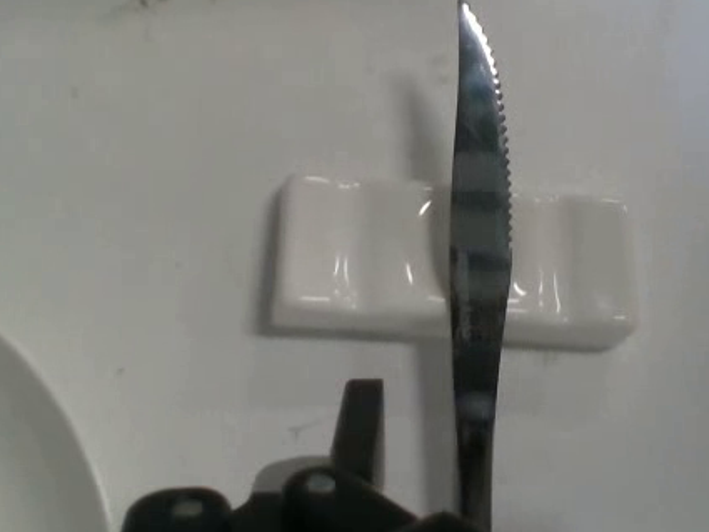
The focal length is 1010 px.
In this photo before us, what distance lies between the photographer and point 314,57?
309 millimetres

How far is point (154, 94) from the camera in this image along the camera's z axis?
0.302m

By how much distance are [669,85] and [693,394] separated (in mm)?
99

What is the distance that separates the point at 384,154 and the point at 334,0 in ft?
0.171

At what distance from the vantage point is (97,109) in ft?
0.981

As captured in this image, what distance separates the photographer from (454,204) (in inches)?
10.86

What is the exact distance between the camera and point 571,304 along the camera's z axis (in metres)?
0.280

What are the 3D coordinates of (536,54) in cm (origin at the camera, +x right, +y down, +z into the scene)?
(5.8, -6.8, 31.7)

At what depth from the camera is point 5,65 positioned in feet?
0.982

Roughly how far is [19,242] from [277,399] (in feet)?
0.275

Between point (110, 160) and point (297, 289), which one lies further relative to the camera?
point (110, 160)

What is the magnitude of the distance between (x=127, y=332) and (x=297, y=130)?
77 mm

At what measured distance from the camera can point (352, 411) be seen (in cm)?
16.5

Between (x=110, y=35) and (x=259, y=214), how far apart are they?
0.229 ft

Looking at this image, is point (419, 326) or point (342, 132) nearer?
point (419, 326)

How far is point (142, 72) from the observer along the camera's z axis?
0.994ft

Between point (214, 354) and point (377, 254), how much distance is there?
5.4 cm

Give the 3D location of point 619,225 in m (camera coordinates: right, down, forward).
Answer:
(0.077, -0.012, 0.291)

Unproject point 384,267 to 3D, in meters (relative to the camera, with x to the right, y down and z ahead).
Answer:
(0.008, 0.000, 0.278)

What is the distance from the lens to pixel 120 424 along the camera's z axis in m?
0.279
